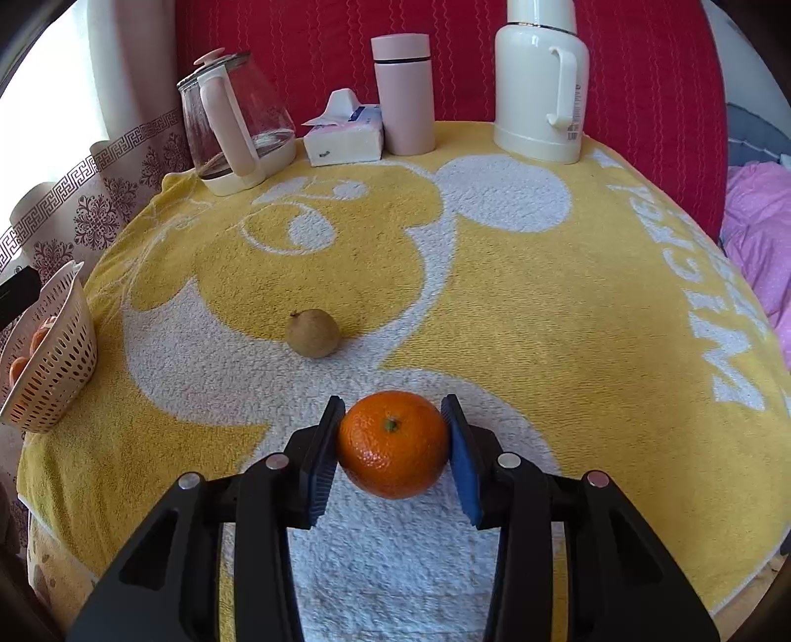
<question>Raising the minimum range of a depth filter until one of the small brown fruit @ (311, 331) or the kettle @ (237, 123) is dropped, which goes first?</question>
<answer>the small brown fruit</answer>
<question>If a scanner read the photo column by column starting from the right, which would it reach first: the orange @ (394, 440) or the kettle @ (237, 123)?</question>
<answer>the orange</answer>
<question>Were the orange @ (394, 440) and the kettle @ (237, 123) swapped, would the camera then see the orange @ (394, 440) to the right or left of the kettle @ (237, 123)?</question>
<answer>left</answer>
